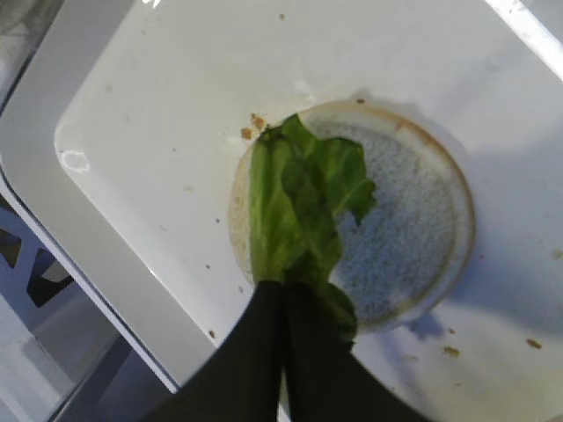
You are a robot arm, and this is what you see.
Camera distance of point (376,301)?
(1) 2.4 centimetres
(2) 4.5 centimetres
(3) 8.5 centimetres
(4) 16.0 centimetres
4
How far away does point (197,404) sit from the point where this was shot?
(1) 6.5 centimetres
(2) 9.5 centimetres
1
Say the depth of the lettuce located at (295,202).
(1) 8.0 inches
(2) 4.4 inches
2
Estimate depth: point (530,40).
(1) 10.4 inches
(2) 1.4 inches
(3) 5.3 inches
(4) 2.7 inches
3
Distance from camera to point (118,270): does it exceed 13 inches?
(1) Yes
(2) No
2
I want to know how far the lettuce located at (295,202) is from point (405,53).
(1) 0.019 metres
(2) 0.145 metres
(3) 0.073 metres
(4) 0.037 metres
3
